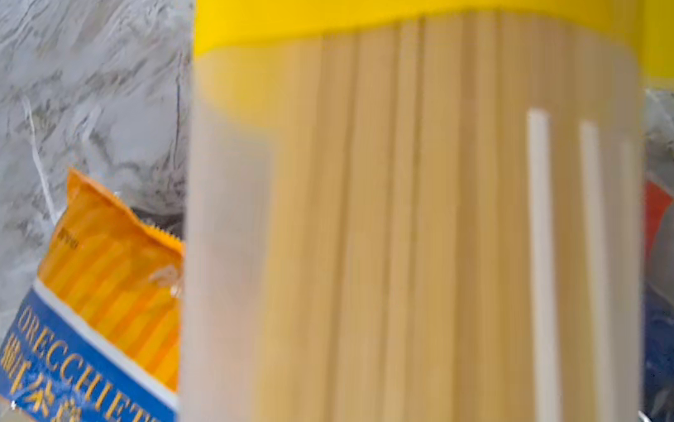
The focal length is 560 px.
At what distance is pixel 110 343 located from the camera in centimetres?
25.4

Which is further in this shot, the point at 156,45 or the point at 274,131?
the point at 156,45

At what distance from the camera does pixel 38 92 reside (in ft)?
1.72

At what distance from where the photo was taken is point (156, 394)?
239 millimetres

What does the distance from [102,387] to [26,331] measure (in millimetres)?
58

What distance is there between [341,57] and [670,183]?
0.819 ft

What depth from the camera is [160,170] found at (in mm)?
426

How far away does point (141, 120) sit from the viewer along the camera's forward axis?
449mm

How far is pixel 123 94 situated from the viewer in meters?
0.47

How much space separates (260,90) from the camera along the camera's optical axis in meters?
0.07

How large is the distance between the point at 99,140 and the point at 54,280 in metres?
0.21

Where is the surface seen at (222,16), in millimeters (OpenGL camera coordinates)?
(-14, 23, -73)

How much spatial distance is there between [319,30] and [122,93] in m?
0.44

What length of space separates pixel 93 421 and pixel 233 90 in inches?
8.71

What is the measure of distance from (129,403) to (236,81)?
0.21m

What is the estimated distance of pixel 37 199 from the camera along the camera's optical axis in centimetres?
48.7

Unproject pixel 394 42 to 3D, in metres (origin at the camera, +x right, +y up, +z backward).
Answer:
(0.007, 0.018, -0.064)

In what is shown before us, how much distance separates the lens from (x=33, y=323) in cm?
27.5

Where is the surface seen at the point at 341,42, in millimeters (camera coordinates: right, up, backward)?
(1, 18, -65)
